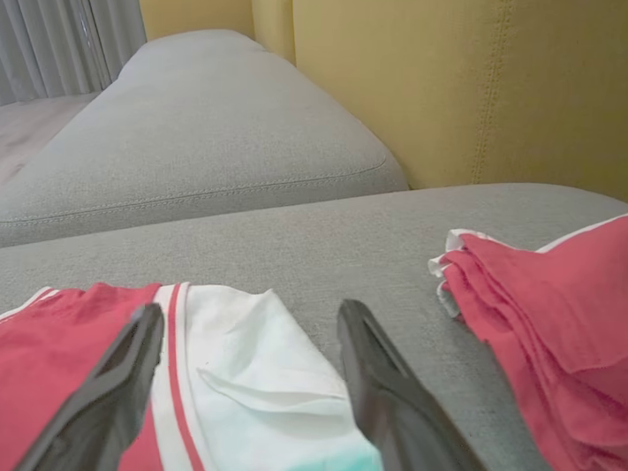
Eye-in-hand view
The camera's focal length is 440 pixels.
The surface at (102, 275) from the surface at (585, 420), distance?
25.4 centimetres
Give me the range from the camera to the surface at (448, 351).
20.7 centimetres
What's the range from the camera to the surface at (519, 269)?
19.6 centimetres
